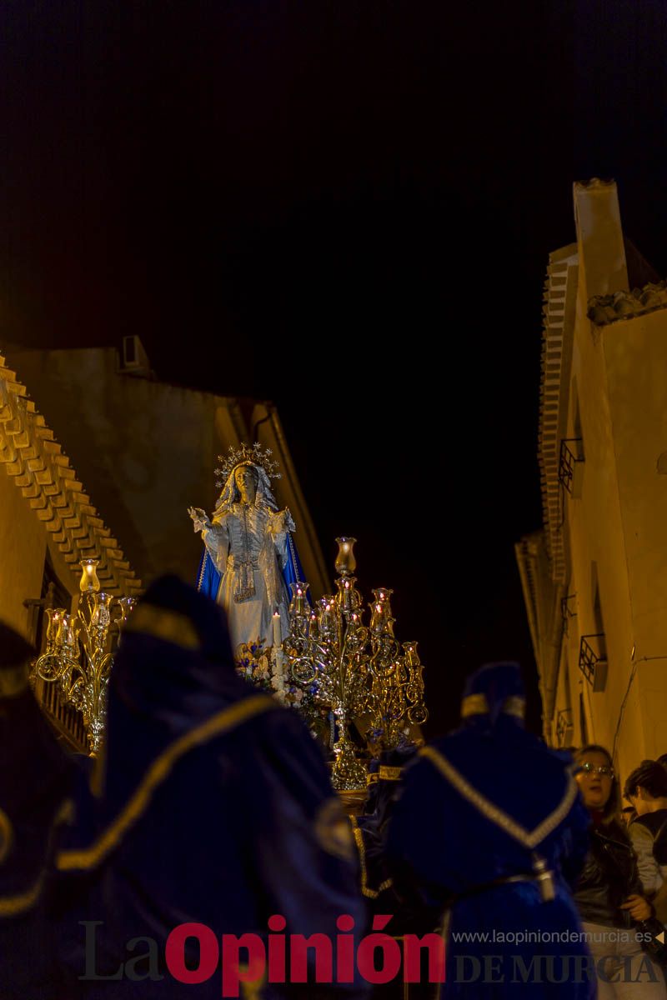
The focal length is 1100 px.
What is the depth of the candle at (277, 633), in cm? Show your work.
Edge pixels: (276, 611), (278, 650)
Physical span ≈ 33.3 cm
Span in pixels = √((278 − 276)² + (650 − 611)²) = 39 px
Depth = focal length × physical span ÷ span in pixels = 1100 × 33.3 ÷ 39 = 939.2 cm
